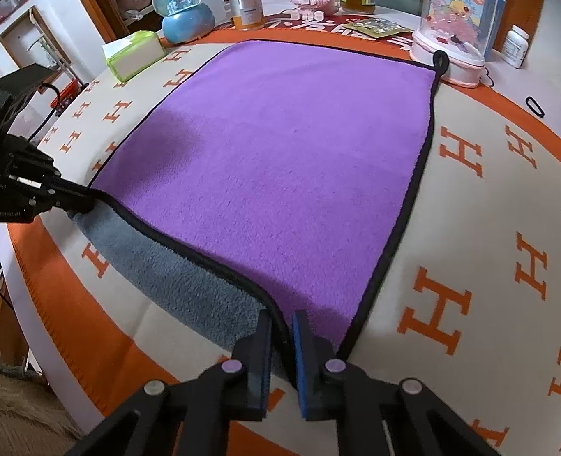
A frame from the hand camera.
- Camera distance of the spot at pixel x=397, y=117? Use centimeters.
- Around 19.4 cm
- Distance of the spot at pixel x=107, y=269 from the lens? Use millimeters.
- Around 176 mm
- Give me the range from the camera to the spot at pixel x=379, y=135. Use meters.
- Around 0.188 m
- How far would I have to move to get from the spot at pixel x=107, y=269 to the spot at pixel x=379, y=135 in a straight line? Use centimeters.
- Around 25.4 cm
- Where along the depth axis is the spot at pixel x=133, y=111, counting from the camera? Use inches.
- Around 10.8 in
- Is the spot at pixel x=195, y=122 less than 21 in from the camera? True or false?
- True
